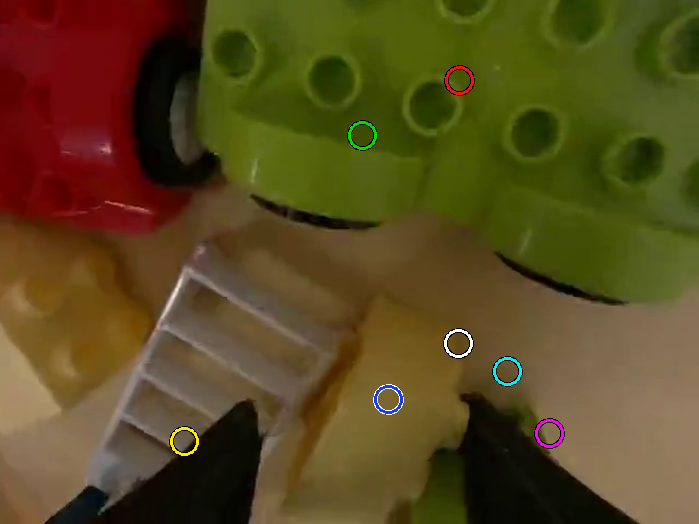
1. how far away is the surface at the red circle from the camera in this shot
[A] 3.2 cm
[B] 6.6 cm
[B]
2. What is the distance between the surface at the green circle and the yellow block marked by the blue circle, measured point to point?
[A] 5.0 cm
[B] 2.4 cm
[A]
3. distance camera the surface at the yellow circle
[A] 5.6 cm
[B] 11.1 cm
[B]
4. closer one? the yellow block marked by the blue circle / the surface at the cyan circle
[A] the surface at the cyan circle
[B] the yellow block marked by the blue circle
[B]
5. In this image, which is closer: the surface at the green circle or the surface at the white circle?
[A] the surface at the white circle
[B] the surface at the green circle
[B]
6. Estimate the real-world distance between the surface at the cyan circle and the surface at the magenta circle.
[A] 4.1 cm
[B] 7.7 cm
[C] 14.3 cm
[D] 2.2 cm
[D]
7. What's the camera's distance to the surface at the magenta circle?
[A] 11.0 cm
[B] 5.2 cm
[A]
